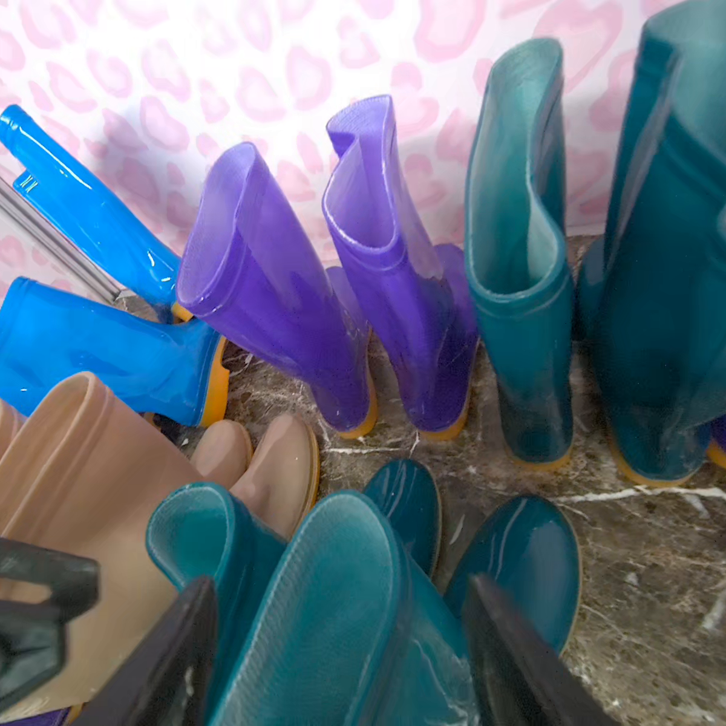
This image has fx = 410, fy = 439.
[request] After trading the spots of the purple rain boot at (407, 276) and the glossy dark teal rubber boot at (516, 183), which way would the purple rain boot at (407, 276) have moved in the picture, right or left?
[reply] right
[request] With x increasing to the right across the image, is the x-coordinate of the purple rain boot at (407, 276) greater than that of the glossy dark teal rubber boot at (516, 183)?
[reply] no
